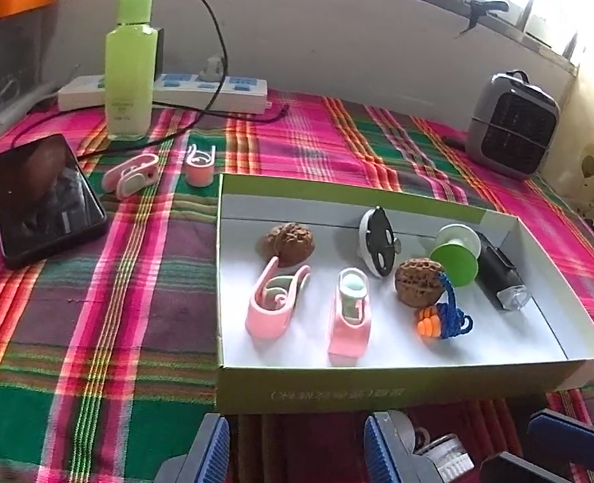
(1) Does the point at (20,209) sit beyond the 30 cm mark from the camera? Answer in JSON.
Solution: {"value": false}
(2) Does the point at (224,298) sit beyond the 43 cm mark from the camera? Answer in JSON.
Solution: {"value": false}
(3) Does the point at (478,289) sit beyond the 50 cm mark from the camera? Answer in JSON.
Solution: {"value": false}
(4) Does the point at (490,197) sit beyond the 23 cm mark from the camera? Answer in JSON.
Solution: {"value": true}
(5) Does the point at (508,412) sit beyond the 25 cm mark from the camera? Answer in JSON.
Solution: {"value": false}
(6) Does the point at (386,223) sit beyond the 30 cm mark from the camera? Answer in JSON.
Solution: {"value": false}
